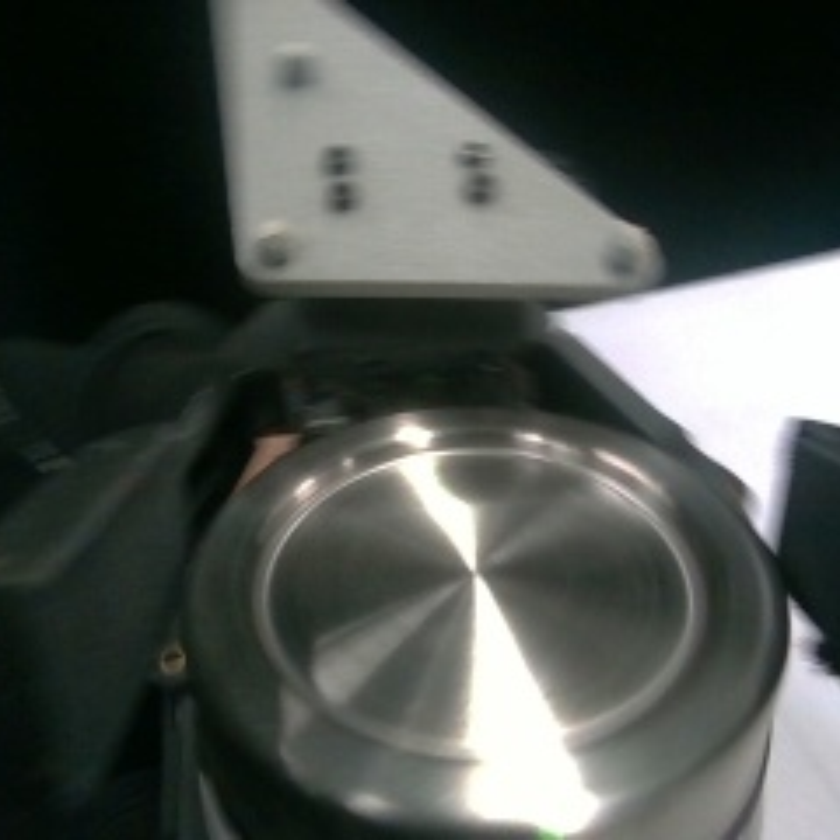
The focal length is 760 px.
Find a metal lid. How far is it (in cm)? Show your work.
Pixel: (488, 607)
Endpoints: (190, 624), (782, 624)
Apparent size = 782 - 190 = 592 px
Physical size ≈ 5.9 cm
Distance from the camera = focal length × physical size / apparent size = 760 × 5.9 / 592 = 7.6 cm
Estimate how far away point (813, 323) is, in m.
0.506
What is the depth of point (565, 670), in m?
0.072
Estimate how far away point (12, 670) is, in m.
0.064
